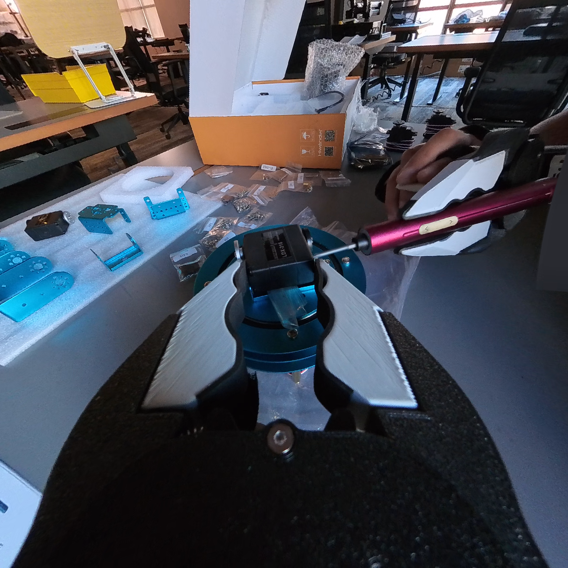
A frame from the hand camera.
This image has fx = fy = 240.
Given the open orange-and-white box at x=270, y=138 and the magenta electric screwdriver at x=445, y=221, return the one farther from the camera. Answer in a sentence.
The open orange-and-white box is further.
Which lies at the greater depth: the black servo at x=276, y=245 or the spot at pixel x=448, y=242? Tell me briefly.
Probably the spot at pixel x=448, y=242.
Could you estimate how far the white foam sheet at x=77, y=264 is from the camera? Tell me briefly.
30.5 centimetres or so.
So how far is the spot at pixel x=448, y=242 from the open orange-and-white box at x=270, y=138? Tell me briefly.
Straight line: 36.7 centimetres.
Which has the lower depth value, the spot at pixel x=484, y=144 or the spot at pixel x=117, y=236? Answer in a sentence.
That's the spot at pixel x=484, y=144.
